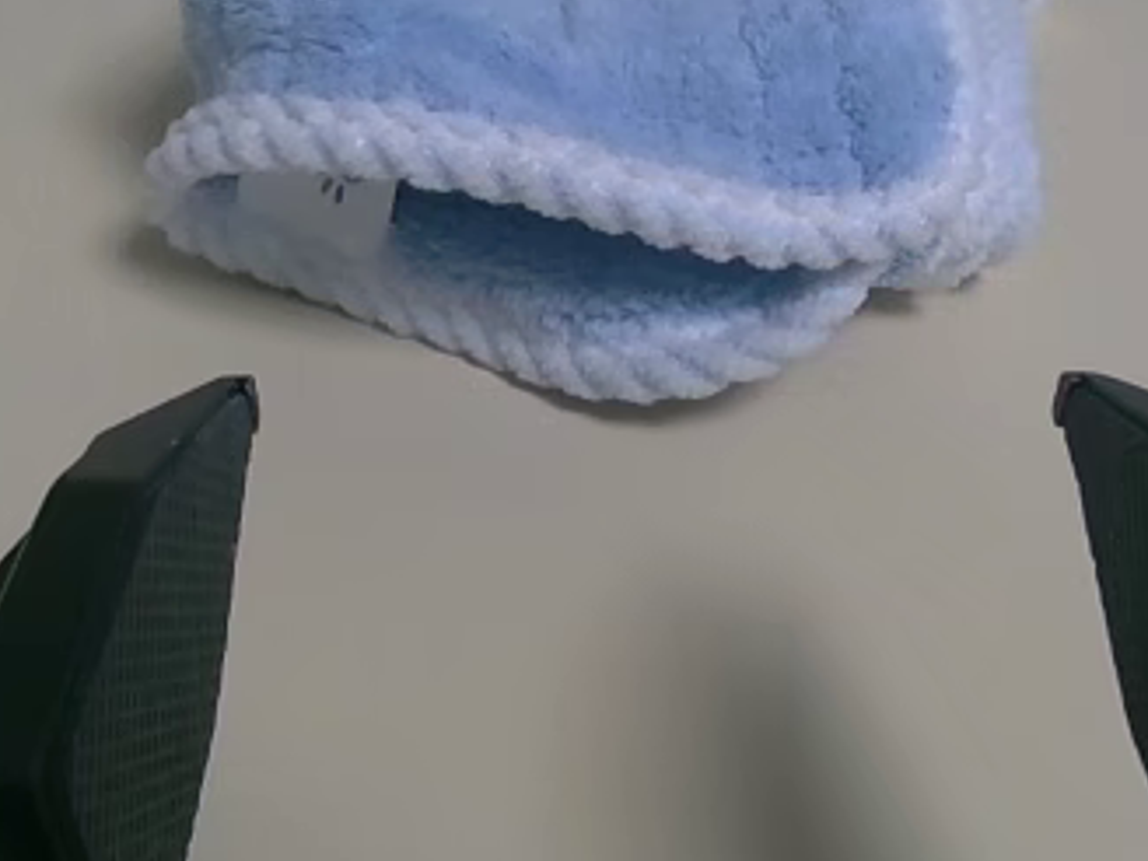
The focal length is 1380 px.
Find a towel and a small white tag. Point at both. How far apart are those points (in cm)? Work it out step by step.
Towel: at (614, 54), depth ≈ 17.2 cm
Small white tag: at (327, 211), depth ≈ 18.2 cm
Offset across the image ≈ 4.2 cm
Depth offset = 18.2 − 17.2 = 1.0 cm
Straight-line distance = √(offset across the image² + depth offset²) = √(4.2² + 1.0²) = 4.3 cm
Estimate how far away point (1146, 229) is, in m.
0.23
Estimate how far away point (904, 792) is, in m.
0.15
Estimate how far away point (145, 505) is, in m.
0.10
